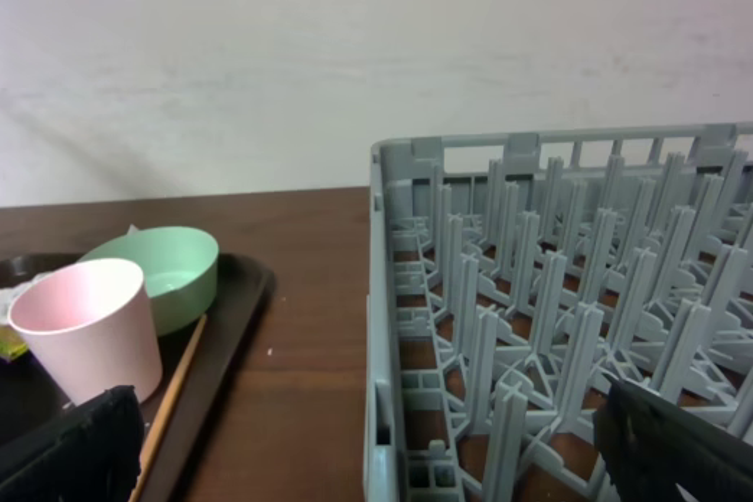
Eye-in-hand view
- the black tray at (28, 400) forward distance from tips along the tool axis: 7.0 inches
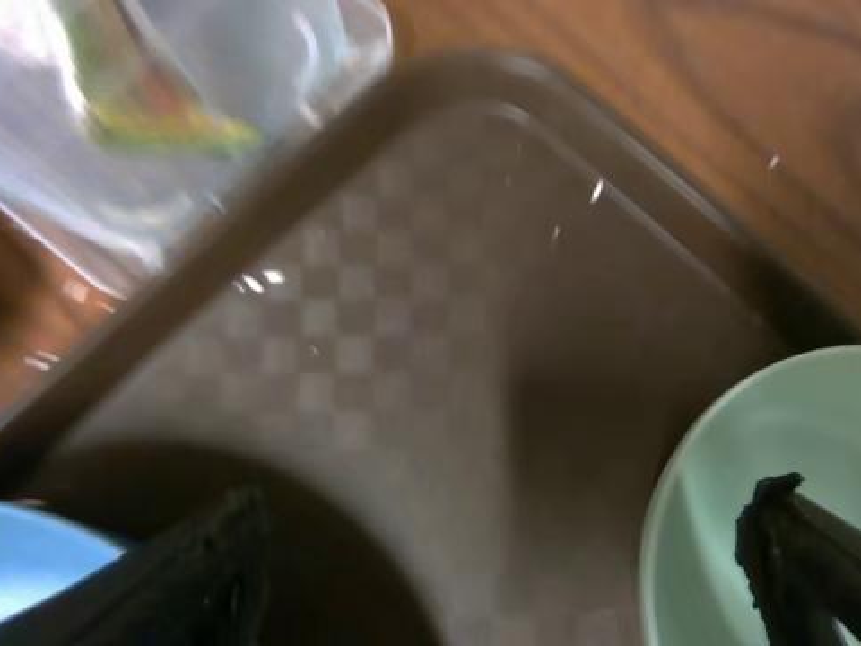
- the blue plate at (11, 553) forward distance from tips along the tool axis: 1.7 inches
